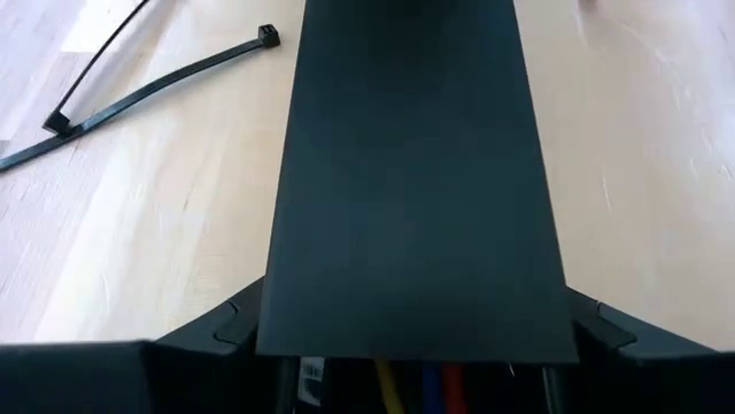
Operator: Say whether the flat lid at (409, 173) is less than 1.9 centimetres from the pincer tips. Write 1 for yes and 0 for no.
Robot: 0
